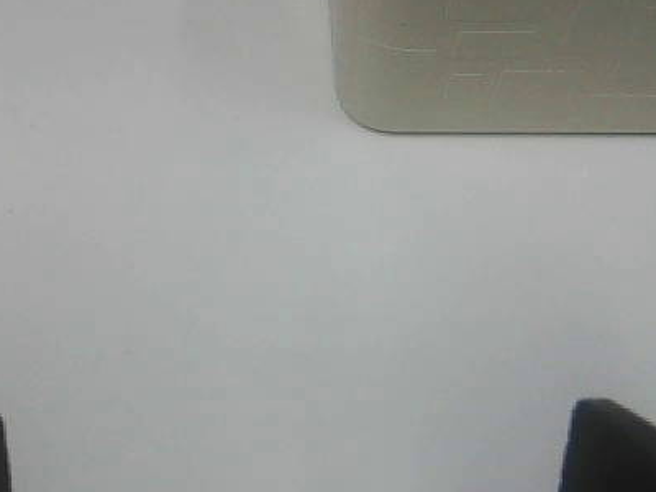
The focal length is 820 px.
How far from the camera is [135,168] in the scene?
1.370 ft

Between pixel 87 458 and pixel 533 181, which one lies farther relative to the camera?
pixel 533 181

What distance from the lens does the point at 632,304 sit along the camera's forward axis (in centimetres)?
39.1

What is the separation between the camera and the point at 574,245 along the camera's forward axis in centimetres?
40.7

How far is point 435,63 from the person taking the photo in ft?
1.27

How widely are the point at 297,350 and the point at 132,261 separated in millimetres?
91

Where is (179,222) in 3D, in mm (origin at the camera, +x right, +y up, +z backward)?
(-73, 12, -401)

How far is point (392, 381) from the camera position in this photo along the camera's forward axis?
360mm

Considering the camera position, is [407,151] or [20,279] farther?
[407,151]

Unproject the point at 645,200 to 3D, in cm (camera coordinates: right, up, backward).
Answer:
(15.9, 2.3, -42.6)

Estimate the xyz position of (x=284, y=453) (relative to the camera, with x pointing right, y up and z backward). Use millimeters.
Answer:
(-18, -86, -338)

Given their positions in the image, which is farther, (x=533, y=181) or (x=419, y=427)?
(x=533, y=181)

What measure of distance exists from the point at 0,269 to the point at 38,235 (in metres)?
0.03

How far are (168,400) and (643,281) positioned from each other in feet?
0.75

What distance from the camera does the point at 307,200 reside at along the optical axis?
1.353 ft

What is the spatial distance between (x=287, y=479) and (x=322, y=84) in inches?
8.84

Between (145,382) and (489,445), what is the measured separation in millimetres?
148

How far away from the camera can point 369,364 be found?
36.4 centimetres

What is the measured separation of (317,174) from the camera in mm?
422

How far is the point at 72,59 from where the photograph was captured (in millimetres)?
458

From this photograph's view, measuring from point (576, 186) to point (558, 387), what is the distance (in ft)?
0.38
